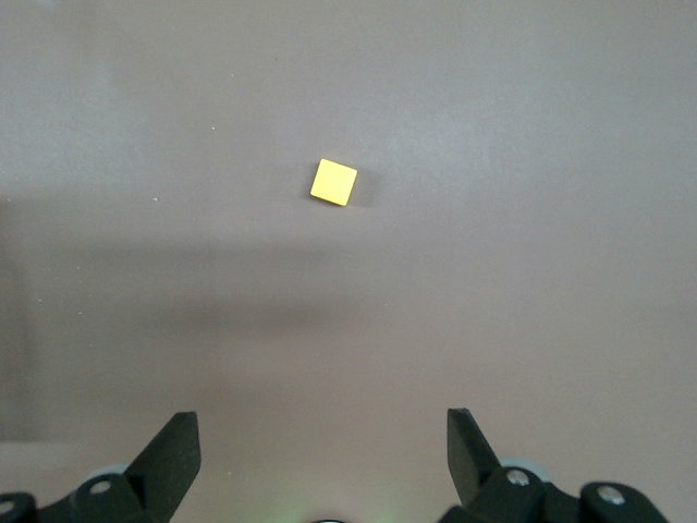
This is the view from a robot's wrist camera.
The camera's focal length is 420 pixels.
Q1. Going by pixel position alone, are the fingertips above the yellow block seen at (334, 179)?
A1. No.

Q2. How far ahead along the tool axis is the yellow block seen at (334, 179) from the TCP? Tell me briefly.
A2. That'd be 0.429 metres.

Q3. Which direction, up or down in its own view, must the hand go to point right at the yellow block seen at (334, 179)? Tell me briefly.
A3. Camera frame says up.

